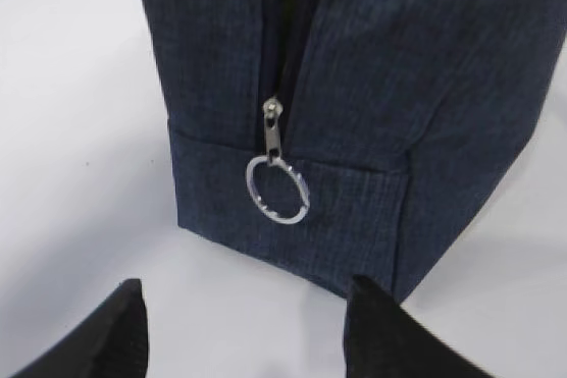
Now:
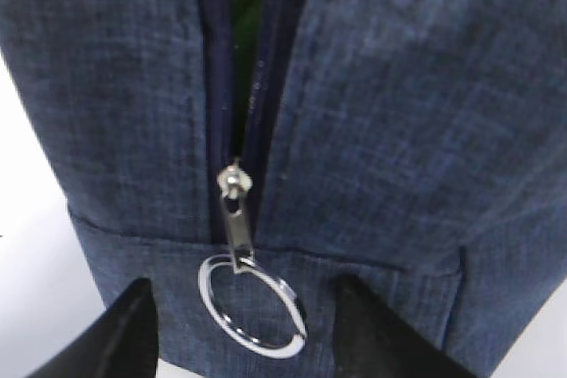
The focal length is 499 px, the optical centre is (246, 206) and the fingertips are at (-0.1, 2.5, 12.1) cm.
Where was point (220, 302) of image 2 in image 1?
[257, 192]
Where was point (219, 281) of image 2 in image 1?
[258, 176]
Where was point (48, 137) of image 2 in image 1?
[167, 76]
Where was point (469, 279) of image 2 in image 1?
[414, 179]
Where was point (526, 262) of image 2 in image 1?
[454, 173]
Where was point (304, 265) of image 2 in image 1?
[311, 168]
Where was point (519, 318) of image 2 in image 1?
[455, 217]
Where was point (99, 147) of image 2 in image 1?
[196, 84]
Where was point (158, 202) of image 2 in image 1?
[226, 121]
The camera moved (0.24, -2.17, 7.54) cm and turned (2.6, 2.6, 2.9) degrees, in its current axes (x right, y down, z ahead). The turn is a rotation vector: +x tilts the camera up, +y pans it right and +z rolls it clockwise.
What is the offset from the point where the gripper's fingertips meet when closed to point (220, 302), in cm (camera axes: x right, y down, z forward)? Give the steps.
In image 1: (257, 192)
Lens distortion: small
With the camera's turn undone = (257, 192) rotated by (-2.6, -2.6, -2.9) degrees = (234, 215)
Shift in y = 215 - 302 = -87 px
Pixels from centre = 215 - 206 = 9 px
Depth = (focal length · move down - pixels from centre · move ahead) / shift = (499 · (-2.17) - 9 · 7.54) / (-87) = (-1082.83 - 67.86) / (-87) = -1150.69 / (-87) = 13.2 cm
Right of the camera = (x - centre x) · depth / focal length = (220 - 246) · 13.2 / 499 = -0.7 cm
Down from the camera = (y - centre y) · depth / focal length = (302 - 206) · 13.2 / 499 = 2.5 cm
Offset = (right, down, depth) - fingertips = (-0.7, 2.5, 13.2) - (-0.1, 2.5, 12.1) = (-0.6, 0.0, 1.1) cm
If I closed now, would that point be between the fingertips? maybe
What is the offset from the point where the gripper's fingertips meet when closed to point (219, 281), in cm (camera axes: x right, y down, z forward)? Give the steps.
In image 1: (258, 176)
Lens distortion: small
With the camera's turn undone = (258, 176) rotated by (-2.6, -2.6, -2.9) degrees = (234, 199)
Shift in y = 199 - 281 = -82 px
Pixels from centre = 199 - 206 = -7 px
Depth = (focal length · move down - pixels from centre · move ahead) / shift = (499 · (-2.17) - (-7) · 7.54) / (-82) = (-1082.83 - (-52.78)) / (-82) = -1030.05 / (-82) = 12.6 cm
Right of the camera = (x - centre x) · depth / focal length = (219 - 246) · 12.6 / 499 = -0.7 cm
Down from the camera = (y - centre y) · depth / focal length = (281 - 206) · 12.6 / 499 = 1.9 cm
Offset = (right, down, depth) - fingertips = (-0.7, 1.9, 12.6) - (-0.1, 2.5, 12.1) = (-0.6, -0.6, 0.5) cm
If I closed now, would that point be between the fingertips? maybe
